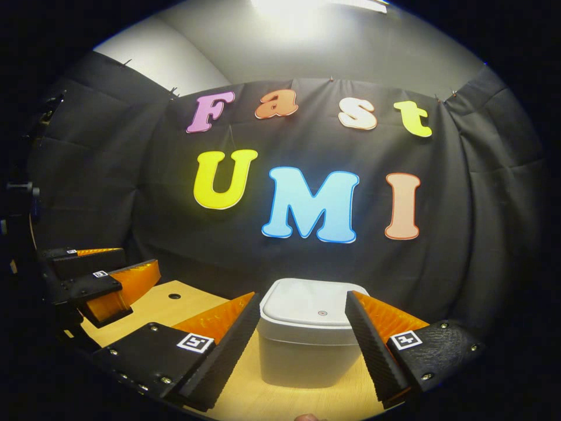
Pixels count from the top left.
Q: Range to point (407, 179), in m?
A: 0.614 m.
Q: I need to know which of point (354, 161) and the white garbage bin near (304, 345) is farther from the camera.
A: Point (354, 161).
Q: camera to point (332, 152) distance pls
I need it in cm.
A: 68.8 cm.
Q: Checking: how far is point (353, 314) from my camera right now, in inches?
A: 4.4 in.
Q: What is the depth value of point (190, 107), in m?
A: 0.840 m.
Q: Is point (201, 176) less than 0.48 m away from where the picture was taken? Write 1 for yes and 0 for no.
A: 0
